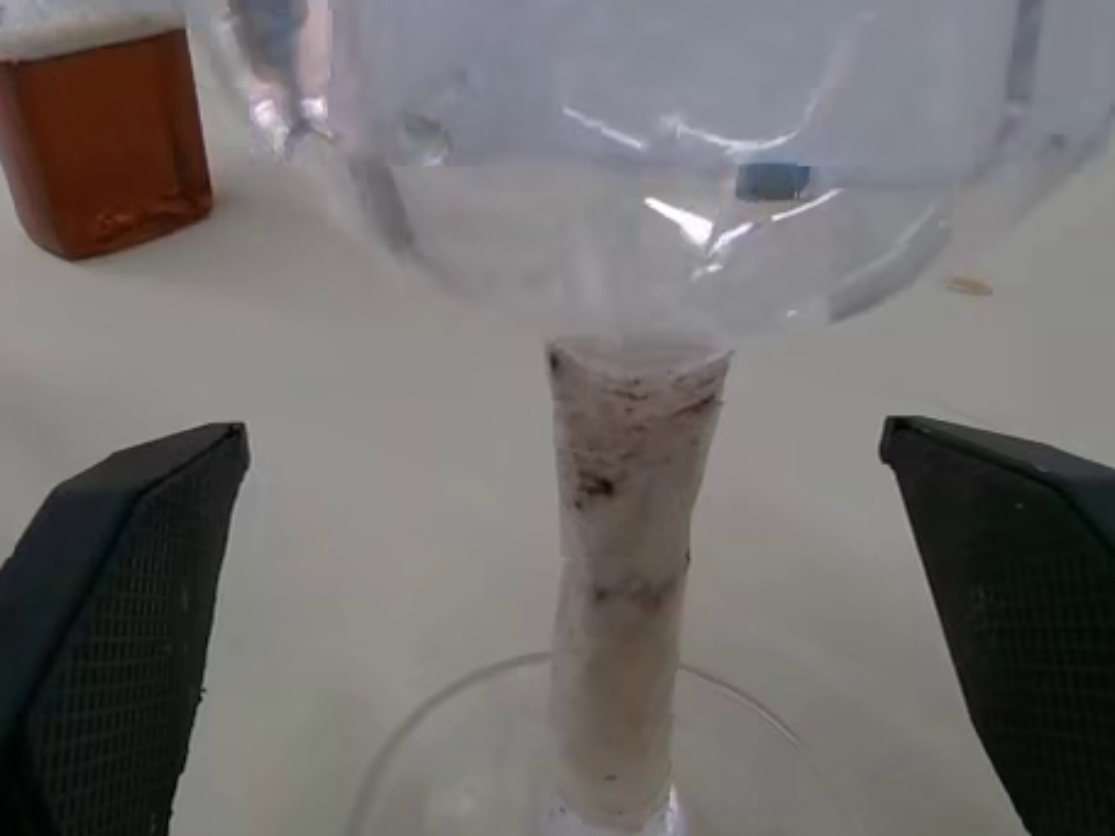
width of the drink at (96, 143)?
5.7 cm.
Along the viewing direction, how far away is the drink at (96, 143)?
28.2 cm.
